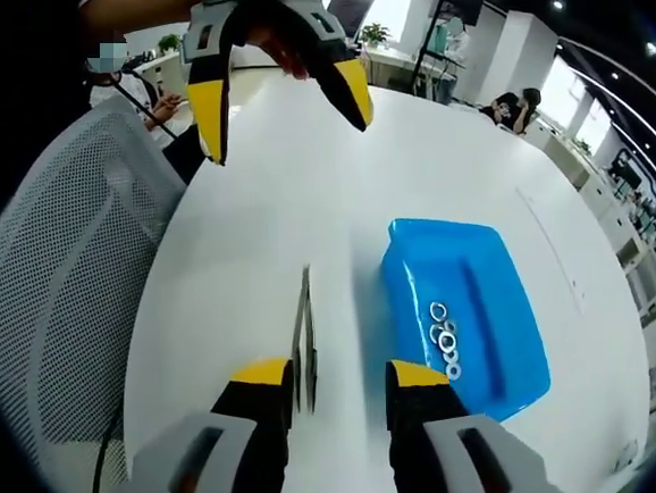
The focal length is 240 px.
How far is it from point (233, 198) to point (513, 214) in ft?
1.389

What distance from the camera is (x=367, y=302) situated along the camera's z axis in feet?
0.648

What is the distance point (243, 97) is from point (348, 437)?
10.421 ft

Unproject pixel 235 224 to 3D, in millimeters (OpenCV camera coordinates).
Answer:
(-95, -23, 233)

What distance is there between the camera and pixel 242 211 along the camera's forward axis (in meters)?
0.244

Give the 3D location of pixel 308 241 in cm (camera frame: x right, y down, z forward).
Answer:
(-1.9, -0.5, 23.0)

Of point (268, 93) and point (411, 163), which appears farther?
point (268, 93)

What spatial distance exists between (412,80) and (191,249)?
228.8 cm

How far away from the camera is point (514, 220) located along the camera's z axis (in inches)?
11.95

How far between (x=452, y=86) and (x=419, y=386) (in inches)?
107.24

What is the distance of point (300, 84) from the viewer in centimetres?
55.2

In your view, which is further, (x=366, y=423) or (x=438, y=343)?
(x=438, y=343)

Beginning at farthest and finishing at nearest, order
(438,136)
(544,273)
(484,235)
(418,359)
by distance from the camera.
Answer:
(438,136)
(544,273)
(484,235)
(418,359)

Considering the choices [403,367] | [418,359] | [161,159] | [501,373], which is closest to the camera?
[403,367]

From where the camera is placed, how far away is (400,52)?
1.807m

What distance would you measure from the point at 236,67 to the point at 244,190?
4.810 m

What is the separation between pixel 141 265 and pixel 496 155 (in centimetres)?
72.4

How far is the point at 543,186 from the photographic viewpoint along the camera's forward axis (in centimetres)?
42.5

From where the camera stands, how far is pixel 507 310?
0.170 metres

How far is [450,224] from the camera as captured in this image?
0.192 meters

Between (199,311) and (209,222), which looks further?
(209,222)

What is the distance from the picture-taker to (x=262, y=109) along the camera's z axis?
419 mm

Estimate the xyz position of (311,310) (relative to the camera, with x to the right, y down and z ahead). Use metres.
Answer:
(-0.014, 0.051, 0.188)
